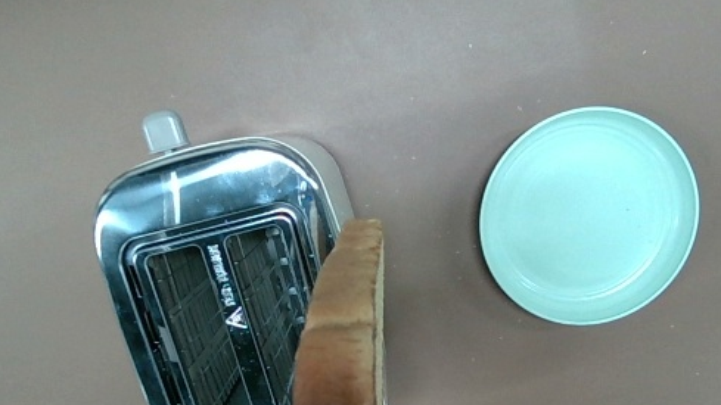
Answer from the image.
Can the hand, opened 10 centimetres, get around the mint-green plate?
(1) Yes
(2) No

(2)

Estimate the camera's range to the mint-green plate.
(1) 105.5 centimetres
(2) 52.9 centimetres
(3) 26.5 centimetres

(2)

